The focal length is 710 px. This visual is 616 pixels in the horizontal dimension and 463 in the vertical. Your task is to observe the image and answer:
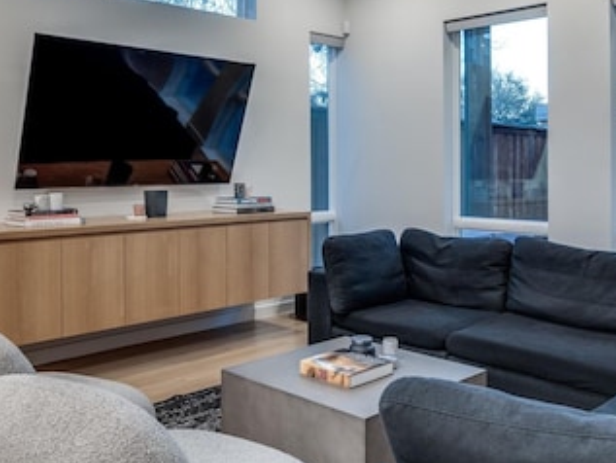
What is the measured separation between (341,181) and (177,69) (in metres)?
1.92

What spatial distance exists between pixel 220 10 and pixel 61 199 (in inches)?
77.1

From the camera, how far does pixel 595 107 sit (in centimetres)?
441

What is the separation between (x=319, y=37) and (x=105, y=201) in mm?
2310

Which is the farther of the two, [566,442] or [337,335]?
[337,335]

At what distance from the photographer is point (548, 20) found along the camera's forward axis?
15.0 ft

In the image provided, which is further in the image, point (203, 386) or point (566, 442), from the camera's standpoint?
point (203, 386)

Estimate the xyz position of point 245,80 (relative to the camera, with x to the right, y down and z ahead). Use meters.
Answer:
(-0.45, -1.09, 4.99)

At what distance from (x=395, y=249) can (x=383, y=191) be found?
1424 millimetres

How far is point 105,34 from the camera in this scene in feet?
14.4

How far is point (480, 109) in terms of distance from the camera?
17.1ft

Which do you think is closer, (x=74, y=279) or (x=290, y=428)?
(x=290, y=428)

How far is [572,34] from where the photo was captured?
176 inches

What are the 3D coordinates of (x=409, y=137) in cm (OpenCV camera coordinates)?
(78, -74, 545)

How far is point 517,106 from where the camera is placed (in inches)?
196

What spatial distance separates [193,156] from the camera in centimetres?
488

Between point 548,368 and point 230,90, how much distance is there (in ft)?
9.41

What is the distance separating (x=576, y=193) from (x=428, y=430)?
358 cm

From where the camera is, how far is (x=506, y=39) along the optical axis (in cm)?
500

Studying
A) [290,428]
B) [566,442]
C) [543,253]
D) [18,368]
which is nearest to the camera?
[566,442]

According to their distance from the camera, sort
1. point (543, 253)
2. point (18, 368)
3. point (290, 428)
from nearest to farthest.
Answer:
point (18, 368), point (290, 428), point (543, 253)

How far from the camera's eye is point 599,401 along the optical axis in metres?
3.10

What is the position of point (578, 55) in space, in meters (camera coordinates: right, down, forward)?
(1.73, -1.13, 4.46)
